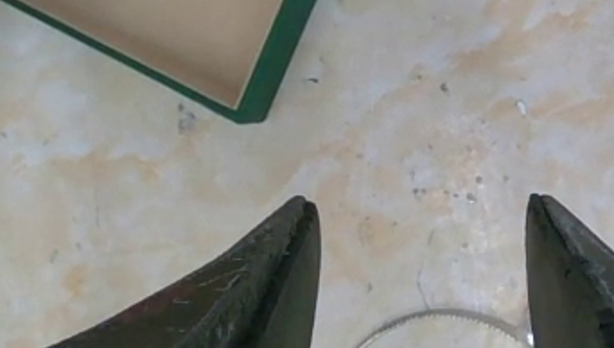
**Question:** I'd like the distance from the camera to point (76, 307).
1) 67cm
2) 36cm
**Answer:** 2)

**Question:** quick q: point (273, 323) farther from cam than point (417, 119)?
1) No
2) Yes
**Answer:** 1)

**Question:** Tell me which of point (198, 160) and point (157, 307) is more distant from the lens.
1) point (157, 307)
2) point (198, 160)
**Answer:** 2)

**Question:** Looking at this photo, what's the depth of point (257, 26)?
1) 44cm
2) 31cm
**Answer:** 2)

